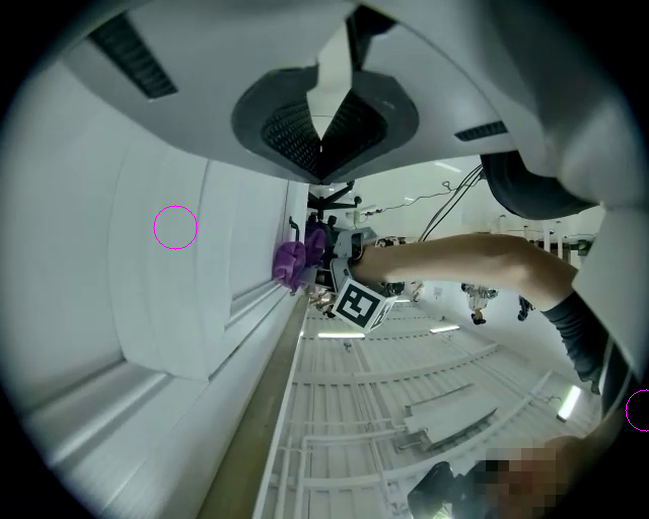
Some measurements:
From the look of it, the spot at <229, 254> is 121 mm from the camera.
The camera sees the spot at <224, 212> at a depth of 108 mm.
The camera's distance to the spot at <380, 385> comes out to 2294 mm.
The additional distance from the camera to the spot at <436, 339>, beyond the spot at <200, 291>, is 3622 mm.
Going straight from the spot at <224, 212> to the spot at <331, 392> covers 3187 mm.
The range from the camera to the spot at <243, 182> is 138 mm.
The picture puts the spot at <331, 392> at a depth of 2177 mm.
